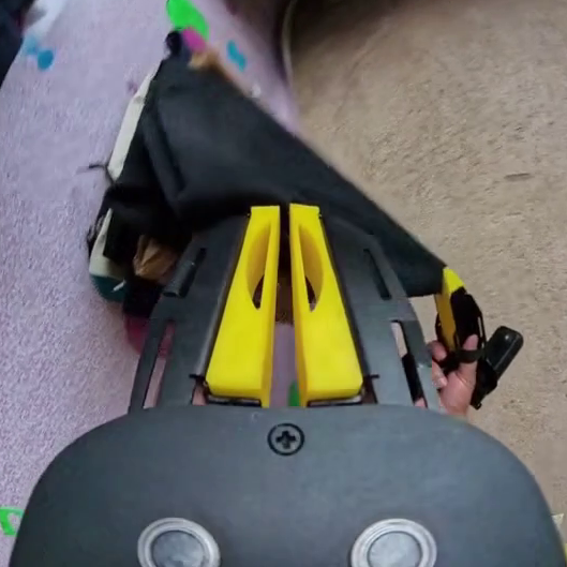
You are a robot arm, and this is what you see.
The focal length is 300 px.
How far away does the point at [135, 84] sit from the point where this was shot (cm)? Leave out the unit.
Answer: 37.5
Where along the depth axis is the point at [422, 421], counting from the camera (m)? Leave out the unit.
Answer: 0.055
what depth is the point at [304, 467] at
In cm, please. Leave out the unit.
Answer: 5.1
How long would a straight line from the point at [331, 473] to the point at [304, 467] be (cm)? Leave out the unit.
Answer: 0.5
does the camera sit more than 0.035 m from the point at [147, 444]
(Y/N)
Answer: Y.
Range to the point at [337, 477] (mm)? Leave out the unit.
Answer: 50
